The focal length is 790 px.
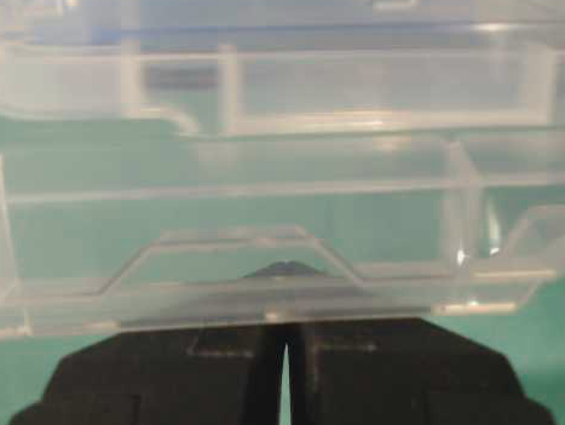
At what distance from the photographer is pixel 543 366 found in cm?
38.7

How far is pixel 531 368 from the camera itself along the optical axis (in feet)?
1.272

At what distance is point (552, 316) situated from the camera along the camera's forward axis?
1.242ft

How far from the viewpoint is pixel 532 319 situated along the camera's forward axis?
37.8 cm
